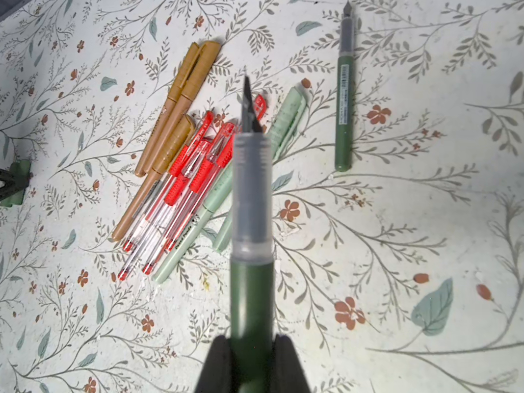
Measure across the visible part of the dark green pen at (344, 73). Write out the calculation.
Physical span ≈ 12.3 cm
Edge pixels: (342, 171), (347, 2)
Apparent span = √((347 − 342)² + (171 − 2)²) = 169 px
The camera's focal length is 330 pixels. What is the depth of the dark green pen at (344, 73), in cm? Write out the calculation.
Distance from the camera = focal length × physical span ÷ apparent span = 330 × 12.3 ÷ 169 = 24.0 cm
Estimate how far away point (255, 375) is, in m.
0.08
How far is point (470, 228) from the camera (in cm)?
19.1
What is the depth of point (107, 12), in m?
0.44
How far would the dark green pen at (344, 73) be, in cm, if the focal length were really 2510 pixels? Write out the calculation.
Distance from the camera = focal length × physical span ÷ apparent span = 2510 × 12.3 ÷ 169 = 182.7 cm
